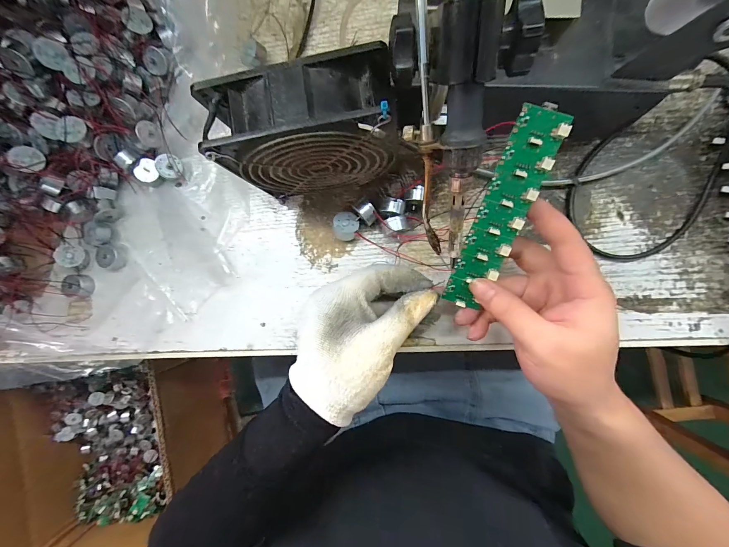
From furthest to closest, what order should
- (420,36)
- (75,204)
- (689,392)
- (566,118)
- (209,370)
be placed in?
(689,392), (209,370), (75,204), (566,118), (420,36)

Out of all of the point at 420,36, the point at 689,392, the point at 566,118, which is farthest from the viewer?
the point at 689,392

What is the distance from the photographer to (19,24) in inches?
12.00

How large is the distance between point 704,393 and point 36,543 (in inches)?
56.21

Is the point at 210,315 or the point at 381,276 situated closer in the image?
the point at 381,276

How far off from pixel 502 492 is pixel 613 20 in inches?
15.83

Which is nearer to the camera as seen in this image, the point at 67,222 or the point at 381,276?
the point at 381,276

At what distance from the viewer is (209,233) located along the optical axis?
0.30 m

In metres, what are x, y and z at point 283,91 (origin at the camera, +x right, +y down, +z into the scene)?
(-0.046, -0.104, 0.175)

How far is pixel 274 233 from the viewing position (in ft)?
0.98

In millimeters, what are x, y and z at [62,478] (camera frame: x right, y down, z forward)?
(-539, 365, 545)

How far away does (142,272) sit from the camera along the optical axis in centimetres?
30.4

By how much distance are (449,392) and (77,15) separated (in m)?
0.54

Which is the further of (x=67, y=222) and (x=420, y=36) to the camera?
(x=67, y=222)

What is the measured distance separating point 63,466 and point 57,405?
110 mm

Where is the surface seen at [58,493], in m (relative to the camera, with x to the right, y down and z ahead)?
(-0.538, 0.388, 0.538)

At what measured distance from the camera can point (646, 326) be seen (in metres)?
0.26

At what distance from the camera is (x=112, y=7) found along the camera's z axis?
292mm

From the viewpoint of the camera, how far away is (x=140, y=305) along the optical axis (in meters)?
0.30

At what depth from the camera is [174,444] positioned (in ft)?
1.62

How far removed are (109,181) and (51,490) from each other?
0.59 metres

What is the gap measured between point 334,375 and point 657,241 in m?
0.29

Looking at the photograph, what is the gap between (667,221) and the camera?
0.843ft
